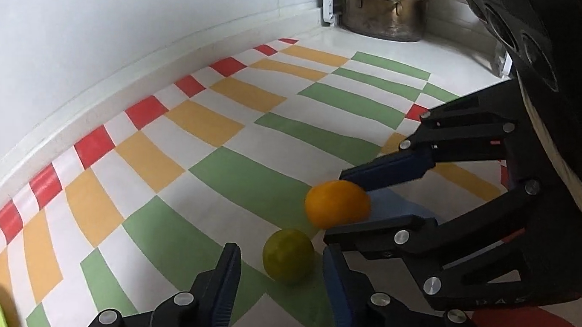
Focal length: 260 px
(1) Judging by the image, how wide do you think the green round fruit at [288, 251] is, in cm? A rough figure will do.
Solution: Around 3 cm across.
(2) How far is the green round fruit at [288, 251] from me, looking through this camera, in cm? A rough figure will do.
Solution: 12 cm, roughly.
